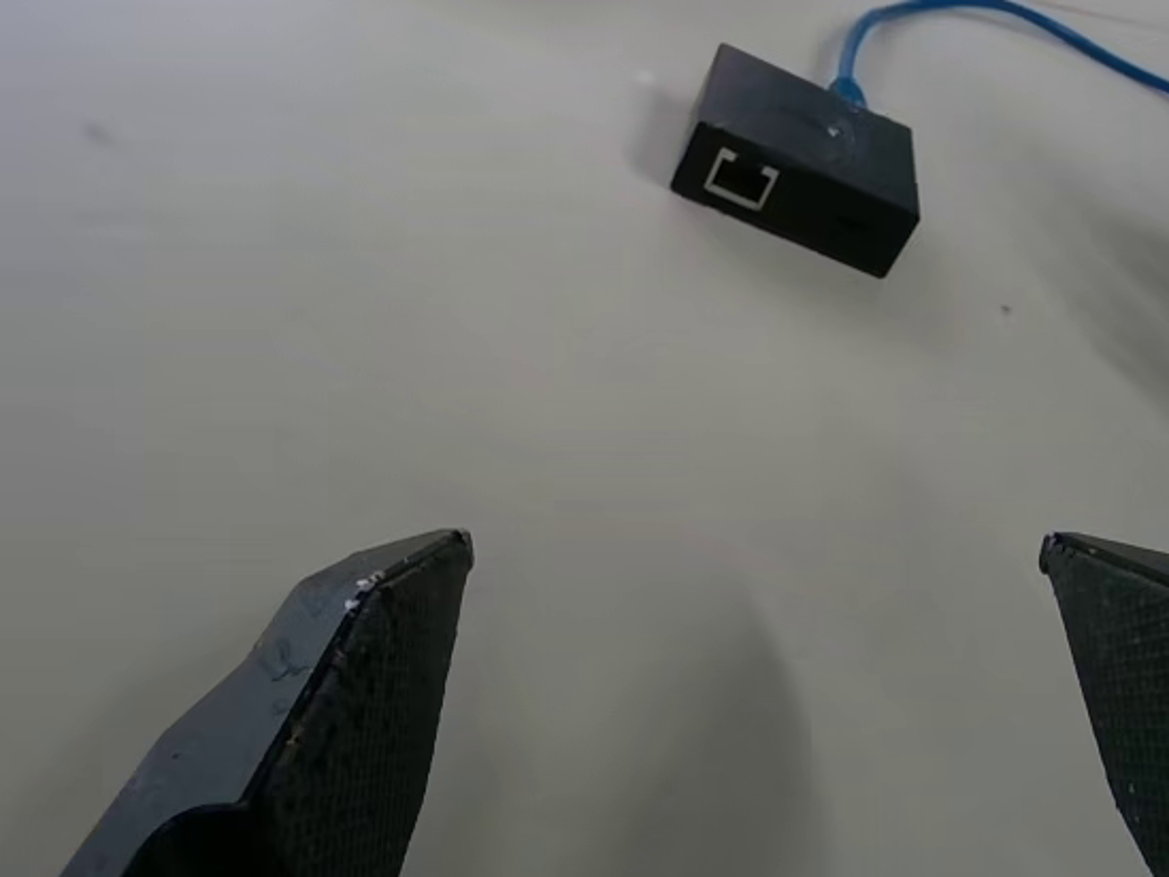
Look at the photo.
* **the small black box at pixel (788, 158) span across:** 0.054 m
* **depth at the small black box at pixel (788, 158):** 0.181 m
